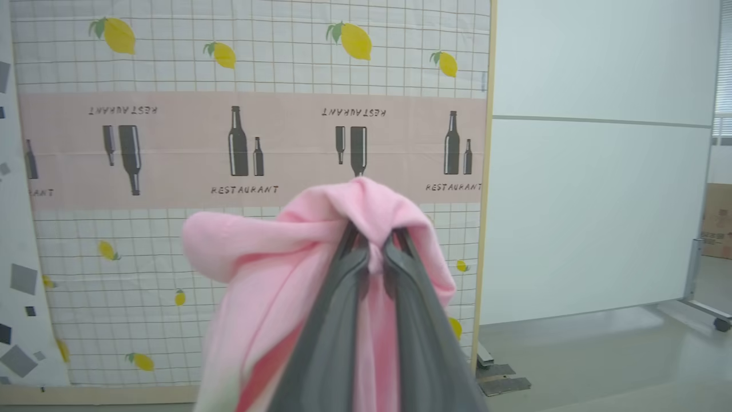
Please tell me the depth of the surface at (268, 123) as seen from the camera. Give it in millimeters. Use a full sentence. The surface at (268, 123) appears at a camera distance of 716 mm.
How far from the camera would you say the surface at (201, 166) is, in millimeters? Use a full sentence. Along the camera's viewing axis, the surface at (201, 166) is 710 mm out.
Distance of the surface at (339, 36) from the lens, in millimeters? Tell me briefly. The depth of the surface at (339, 36) is 707 mm.
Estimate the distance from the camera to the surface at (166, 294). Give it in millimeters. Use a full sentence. The distance between the camera and the surface at (166, 294) comes out to 749 mm.
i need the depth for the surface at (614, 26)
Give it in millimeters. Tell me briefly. The surface at (614, 26) sits 964 mm from the camera.
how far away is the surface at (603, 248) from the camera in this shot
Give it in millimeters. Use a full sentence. In this image, the depth of the surface at (603, 248) is roughly 1090 mm.
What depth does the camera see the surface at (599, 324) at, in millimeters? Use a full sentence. From the viewpoint of this photo, the surface at (599, 324) is 1145 mm away.
